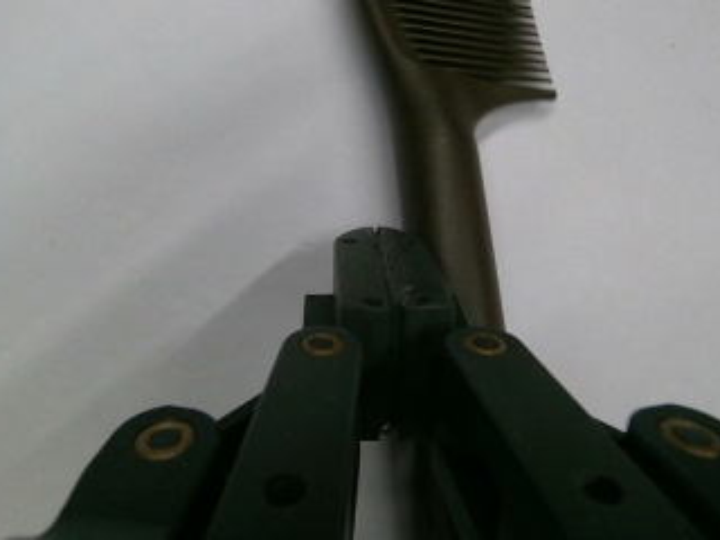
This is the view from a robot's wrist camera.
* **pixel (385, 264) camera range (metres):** 0.09
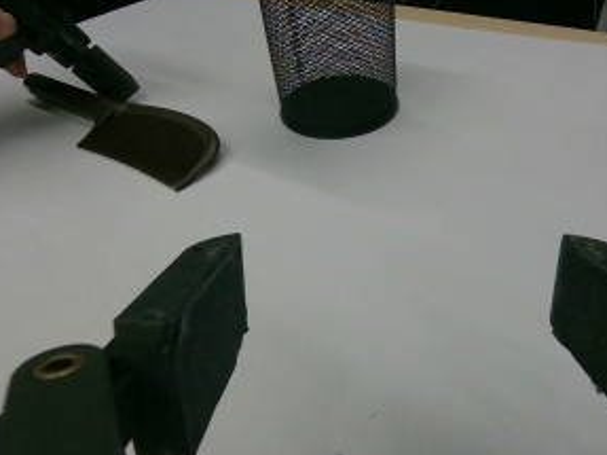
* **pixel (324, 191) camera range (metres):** 0.26
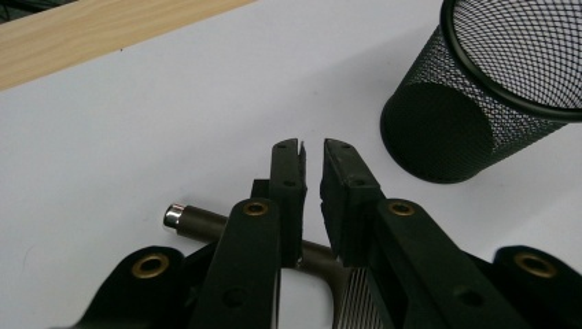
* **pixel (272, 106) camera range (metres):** 0.23
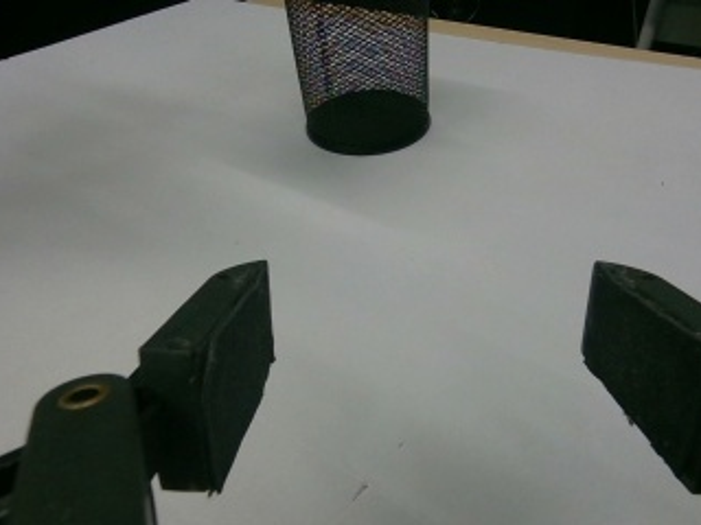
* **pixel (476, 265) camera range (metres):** 0.22
